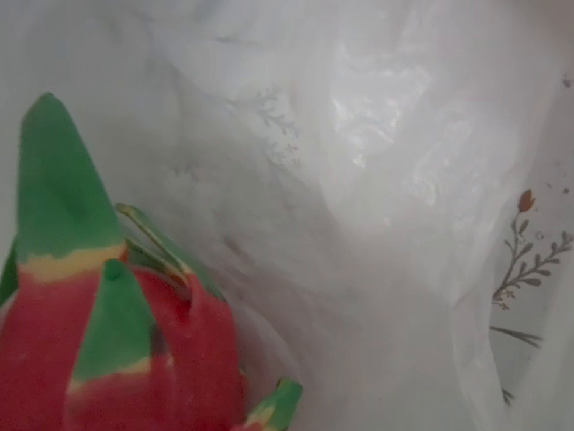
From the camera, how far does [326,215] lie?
18.3 cm

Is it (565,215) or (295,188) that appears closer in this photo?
(565,215)

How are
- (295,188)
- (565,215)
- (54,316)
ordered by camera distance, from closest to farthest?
(565,215) < (54,316) < (295,188)

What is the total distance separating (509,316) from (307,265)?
0.288 feet

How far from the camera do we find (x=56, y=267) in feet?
0.515

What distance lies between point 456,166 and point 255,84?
10.7 cm

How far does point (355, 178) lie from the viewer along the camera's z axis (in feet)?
0.580

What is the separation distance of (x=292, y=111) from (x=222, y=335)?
0.322 feet

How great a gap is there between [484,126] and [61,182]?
0.152 meters

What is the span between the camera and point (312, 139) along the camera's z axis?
0.628ft

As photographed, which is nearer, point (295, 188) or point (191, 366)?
point (191, 366)

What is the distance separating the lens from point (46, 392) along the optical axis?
0.473 feet

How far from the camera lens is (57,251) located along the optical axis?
15.8 centimetres

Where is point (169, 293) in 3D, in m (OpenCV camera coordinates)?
(-0.041, 0.028, 0.164)

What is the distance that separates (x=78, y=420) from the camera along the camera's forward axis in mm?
138

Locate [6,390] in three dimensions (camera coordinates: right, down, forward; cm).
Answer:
(-8.3, 5.2, 14.7)

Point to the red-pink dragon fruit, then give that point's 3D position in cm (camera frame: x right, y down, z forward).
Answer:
[84,397], at (-5.9, 5.2, 13.9)

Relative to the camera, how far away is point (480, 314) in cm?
14.1
